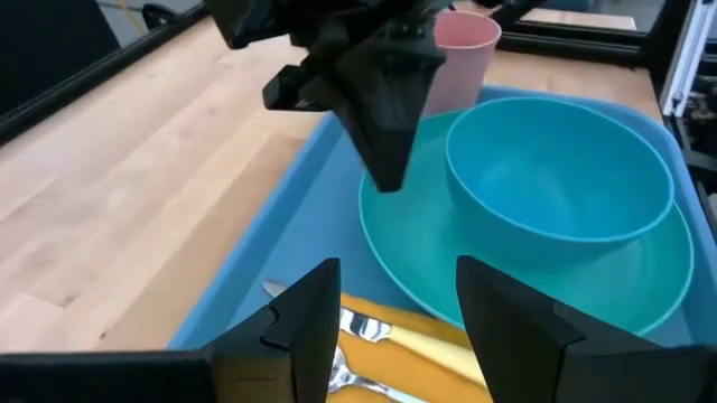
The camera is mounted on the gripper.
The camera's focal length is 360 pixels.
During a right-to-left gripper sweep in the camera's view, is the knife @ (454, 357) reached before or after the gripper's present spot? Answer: Before.
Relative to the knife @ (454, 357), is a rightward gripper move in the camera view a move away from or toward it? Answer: Toward.
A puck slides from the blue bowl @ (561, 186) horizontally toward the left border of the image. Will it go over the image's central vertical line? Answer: Yes.
